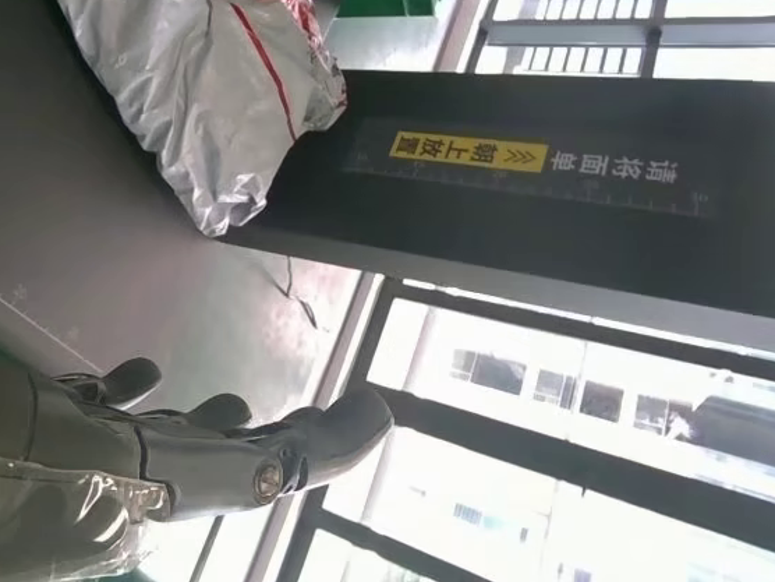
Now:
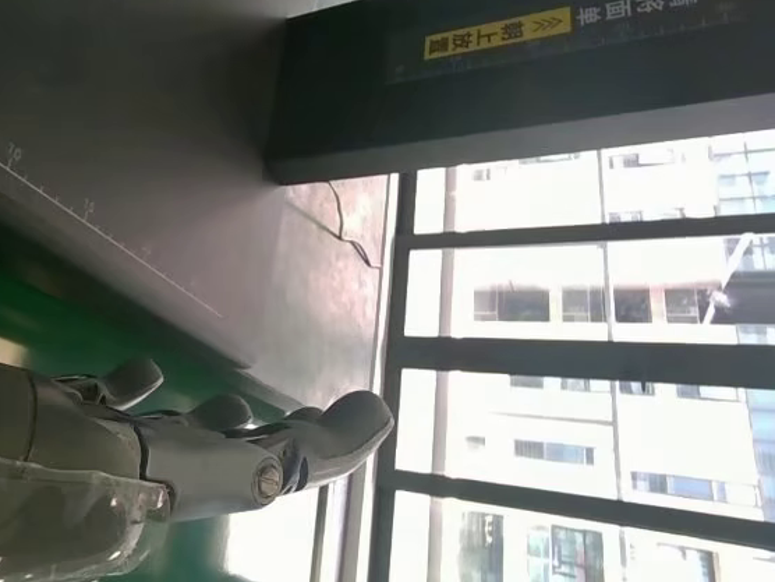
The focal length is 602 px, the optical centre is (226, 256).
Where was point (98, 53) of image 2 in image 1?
[6, 76]
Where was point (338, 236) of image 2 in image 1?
[285, 293]
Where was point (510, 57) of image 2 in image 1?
[471, 181]
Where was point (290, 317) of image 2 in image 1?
[204, 369]
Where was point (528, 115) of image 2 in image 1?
[471, 250]
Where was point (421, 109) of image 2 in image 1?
[369, 208]
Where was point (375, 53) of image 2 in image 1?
[344, 133]
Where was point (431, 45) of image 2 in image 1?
[400, 142]
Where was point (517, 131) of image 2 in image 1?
[455, 264]
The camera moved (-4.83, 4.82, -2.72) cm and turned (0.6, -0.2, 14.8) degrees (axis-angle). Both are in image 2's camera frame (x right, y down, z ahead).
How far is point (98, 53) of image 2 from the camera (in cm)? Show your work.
Same point in image 1: (6, 76)
Lens distortion: small
Without the rotation = (6, 76) rotated by (-0.6, 0.2, -14.8) degrees = (-29, 145)
Disparity in x = -29 − 98 = -127 px
Pixels from centre = -29 − 226 = -255 px
Depth = (focal length × move right − pixels from centre × move ahead) ÷ disparity = (602 × (-4.83) − (-255) × (-2.72)) ÷ (-127) = (-2907.66 − 693.6) ÷ (-127) = -3601.26 ÷ (-127) = 28.4 cm
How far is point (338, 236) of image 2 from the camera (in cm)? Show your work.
Same point in image 1: (285, 293)
Lens distortion: small
Without the rotation = (285, 293) rotated by (-0.6, 0.2, -14.8) degrees = (295, 283)
Disparity in y = 283 − 236 = 47 px
Pixels from centre = 283 − 256 = 27 px
Depth = (focal length × move down − pixels from centre × move ahead) ÷ disparity = (602 × 4.82 − 27 × (-2.72)) ÷ 47 = (2901.64 − (-73.44)) ÷ 47 = 2975.08 ÷ 47 = 63.3 cm
